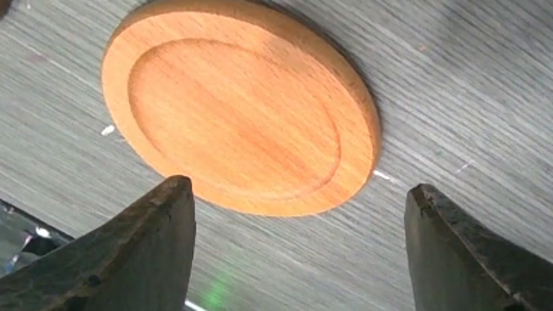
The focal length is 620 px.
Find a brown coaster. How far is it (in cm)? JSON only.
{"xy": [239, 103], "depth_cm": 18.6}
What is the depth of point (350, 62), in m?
0.171
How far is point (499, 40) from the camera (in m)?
0.154
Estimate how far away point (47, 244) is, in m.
0.305
